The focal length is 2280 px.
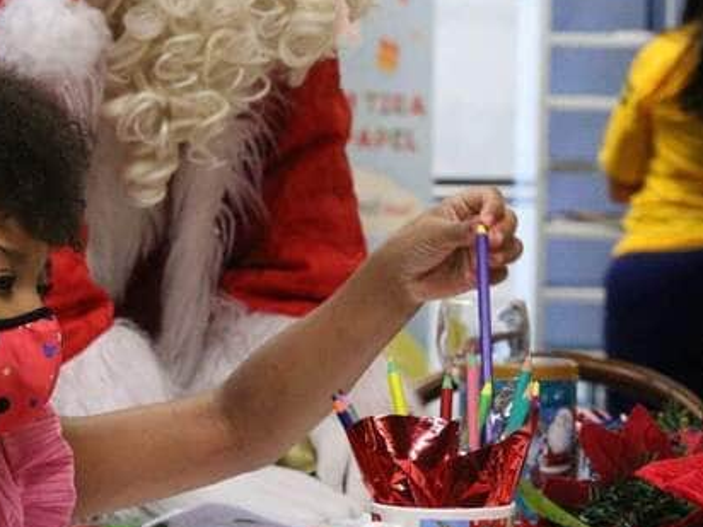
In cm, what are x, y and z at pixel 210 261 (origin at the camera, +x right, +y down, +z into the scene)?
(-14, 0, 226)

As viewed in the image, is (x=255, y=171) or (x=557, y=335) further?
(x=557, y=335)

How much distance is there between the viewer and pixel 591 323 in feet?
20.3

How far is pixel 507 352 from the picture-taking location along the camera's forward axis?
2.20 meters

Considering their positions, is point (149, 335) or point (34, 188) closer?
point (34, 188)

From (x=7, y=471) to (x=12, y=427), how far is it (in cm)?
9

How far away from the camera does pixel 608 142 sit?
437cm

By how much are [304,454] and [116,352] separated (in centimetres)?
27

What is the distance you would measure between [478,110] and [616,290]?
7.93 ft

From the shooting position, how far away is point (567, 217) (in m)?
6.18

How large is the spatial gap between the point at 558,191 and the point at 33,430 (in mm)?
4645

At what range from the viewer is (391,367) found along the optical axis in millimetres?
1697

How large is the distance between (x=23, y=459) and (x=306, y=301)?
0.67 m

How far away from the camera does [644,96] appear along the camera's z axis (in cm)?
426

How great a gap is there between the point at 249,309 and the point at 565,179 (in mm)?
4002

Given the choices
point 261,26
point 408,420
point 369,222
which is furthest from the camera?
point 369,222

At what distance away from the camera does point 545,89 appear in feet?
20.3

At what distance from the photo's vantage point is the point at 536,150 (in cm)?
619

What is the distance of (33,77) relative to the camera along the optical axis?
2.02 metres

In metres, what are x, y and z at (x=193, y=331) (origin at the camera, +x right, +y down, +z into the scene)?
(-0.16, 0.07, 2.25)

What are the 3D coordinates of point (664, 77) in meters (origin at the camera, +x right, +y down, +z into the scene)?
(0.58, -0.34, 4.21)

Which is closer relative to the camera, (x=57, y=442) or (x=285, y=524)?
(x=57, y=442)

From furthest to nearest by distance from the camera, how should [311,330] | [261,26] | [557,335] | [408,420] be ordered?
[557,335], [261,26], [311,330], [408,420]
